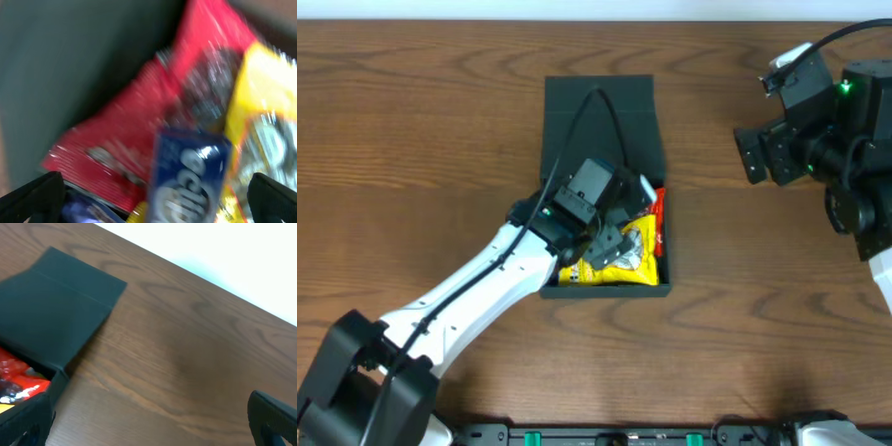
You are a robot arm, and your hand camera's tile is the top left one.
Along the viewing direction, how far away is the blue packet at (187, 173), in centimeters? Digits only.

10.6

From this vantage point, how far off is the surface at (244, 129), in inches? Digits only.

4.0

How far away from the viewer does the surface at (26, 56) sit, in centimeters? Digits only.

25.3

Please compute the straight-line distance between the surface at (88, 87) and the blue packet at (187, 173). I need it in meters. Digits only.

0.158

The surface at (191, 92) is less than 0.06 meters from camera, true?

No

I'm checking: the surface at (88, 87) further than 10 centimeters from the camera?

Yes

